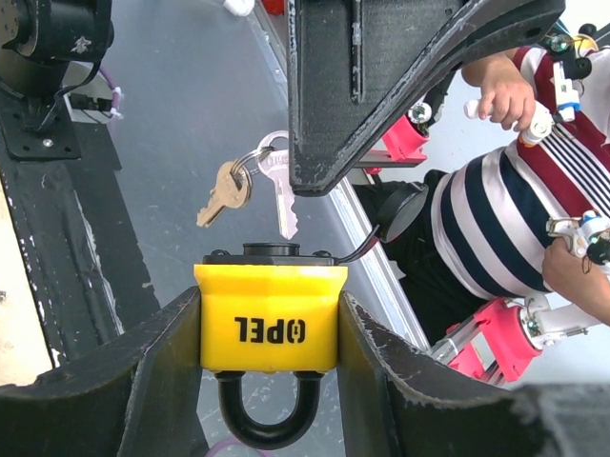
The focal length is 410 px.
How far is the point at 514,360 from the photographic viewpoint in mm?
845

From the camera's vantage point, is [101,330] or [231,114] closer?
[101,330]

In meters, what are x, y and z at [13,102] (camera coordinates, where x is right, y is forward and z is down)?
(-0.308, 0.421, -0.133)

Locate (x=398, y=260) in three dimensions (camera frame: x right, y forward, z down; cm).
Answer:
(24.0, 106.0, 8.2)

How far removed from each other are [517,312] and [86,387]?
3.110 feet

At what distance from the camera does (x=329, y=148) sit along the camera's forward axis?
0.141 m

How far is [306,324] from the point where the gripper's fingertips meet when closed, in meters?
0.027

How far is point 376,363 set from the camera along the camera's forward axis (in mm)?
83

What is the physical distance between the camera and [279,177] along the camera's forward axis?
0.490 feet

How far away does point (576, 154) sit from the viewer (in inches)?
30.79

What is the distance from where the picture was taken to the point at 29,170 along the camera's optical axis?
0.407m

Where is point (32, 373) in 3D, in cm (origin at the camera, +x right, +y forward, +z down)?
(-23.2, 33.8, 12.4)

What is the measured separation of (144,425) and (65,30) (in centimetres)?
39.7

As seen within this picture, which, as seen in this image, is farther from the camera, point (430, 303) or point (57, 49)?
point (430, 303)

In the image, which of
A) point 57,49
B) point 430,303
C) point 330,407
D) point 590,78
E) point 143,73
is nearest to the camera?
point 57,49

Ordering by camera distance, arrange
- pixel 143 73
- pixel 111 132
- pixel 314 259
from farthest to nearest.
pixel 143 73, pixel 111 132, pixel 314 259

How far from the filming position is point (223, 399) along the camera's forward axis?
126 mm

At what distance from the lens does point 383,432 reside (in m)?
0.068

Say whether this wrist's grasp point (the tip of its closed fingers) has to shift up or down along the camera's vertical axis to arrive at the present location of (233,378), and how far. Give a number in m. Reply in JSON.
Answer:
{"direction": "down", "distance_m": 0.021}

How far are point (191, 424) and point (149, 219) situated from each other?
1.302 feet

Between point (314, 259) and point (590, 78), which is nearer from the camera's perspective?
point (314, 259)

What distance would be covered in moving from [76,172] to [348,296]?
1.355 feet

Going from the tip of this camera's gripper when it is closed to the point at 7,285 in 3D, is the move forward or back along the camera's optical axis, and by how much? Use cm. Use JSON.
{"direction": "forward", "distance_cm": 20.5}

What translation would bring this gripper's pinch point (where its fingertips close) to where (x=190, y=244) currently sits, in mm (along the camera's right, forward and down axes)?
(-129, 351, -6)

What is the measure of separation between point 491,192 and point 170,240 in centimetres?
68.4

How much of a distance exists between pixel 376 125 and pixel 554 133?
82.1 cm

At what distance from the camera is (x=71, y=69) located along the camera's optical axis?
42.6 cm
